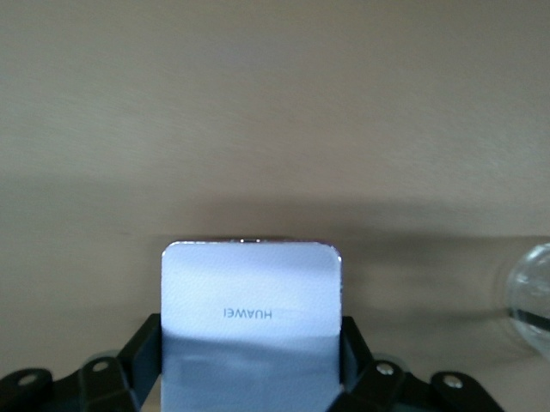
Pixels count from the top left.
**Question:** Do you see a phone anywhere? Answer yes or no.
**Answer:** yes

